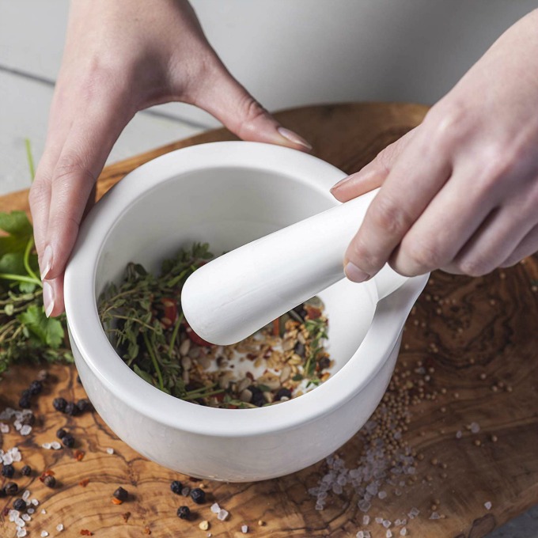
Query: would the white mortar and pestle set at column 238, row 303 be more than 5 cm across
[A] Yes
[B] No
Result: [A] Yes
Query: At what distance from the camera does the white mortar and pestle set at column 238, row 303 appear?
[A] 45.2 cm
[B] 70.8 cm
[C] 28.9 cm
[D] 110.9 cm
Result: [A] 45.2 cm
